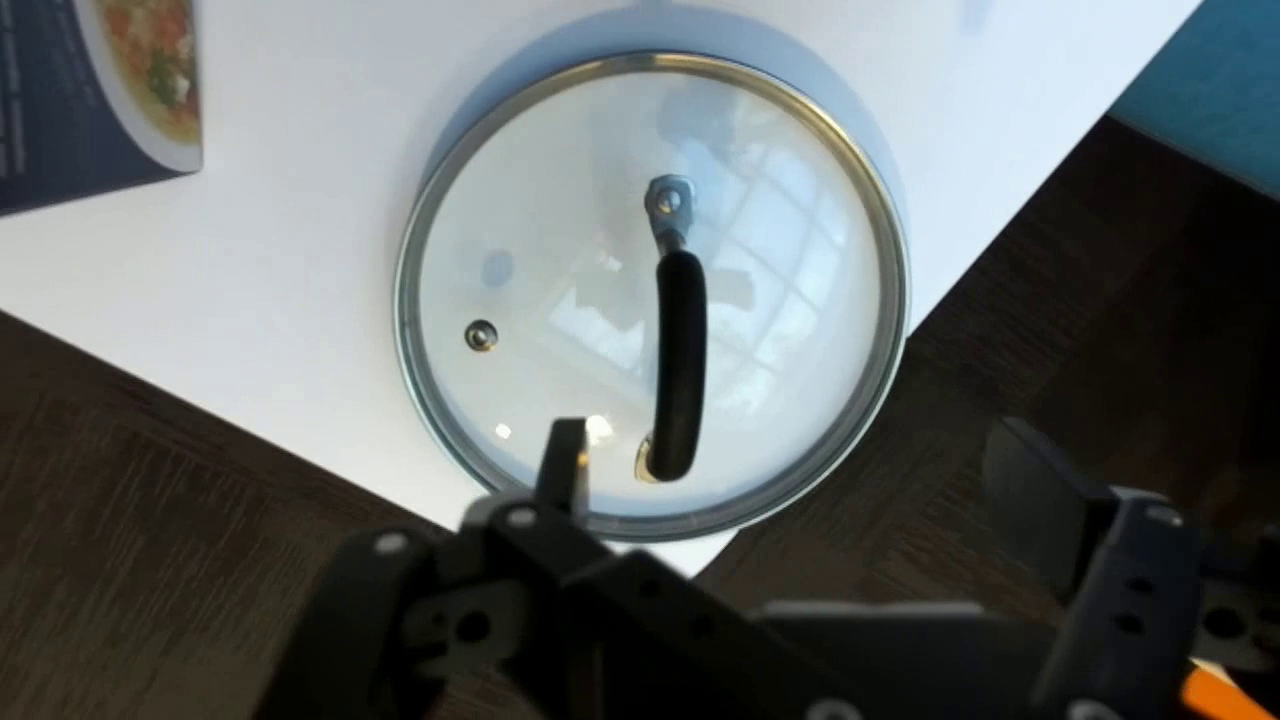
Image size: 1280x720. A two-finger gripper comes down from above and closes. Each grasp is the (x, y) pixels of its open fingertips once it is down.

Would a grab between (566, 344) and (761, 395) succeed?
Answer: Yes

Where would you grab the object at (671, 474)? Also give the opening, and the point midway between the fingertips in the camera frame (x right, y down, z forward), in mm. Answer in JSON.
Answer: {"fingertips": [[611, 343], [727, 347]], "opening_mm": 34, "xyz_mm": [7, -5, 215]}

